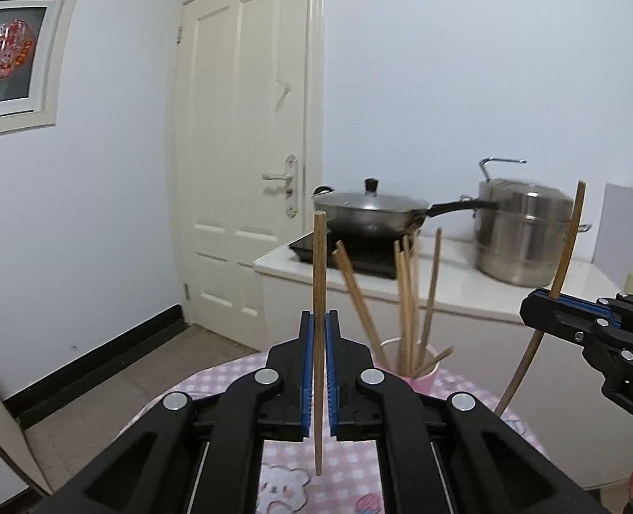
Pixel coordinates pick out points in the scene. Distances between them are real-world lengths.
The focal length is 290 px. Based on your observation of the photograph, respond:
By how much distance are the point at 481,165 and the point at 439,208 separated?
187 millimetres

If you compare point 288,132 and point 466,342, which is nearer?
point 466,342

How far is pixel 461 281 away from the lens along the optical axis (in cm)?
62.1

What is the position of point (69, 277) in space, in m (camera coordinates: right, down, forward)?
(-1.212, 0.114, 1.057)

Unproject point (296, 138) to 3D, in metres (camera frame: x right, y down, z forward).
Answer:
(-0.079, -0.463, 1.083)

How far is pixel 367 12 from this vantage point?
797 millimetres

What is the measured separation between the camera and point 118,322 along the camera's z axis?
1.360 meters

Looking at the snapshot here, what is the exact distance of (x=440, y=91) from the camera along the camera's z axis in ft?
2.644

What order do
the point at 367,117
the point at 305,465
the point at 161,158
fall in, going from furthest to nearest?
the point at 161,158
the point at 367,117
the point at 305,465

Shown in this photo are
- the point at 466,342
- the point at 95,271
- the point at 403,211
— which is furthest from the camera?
the point at 95,271

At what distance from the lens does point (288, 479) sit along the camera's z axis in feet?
0.853

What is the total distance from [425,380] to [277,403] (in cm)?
27.1

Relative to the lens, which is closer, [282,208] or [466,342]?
[466,342]

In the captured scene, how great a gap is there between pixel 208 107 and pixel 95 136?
60.6cm

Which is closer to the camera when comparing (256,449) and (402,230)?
(256,449)

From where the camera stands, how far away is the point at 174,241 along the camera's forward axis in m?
1.609

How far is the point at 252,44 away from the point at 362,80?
0.563 m

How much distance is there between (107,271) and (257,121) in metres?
1.087

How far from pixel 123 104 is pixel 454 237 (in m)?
1.659

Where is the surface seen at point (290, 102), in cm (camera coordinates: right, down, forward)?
(-10.3, -61.0, 104.5)

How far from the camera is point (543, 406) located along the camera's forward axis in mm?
472

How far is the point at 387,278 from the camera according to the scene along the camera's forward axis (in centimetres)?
64.0

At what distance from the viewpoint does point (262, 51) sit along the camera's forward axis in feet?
3.364
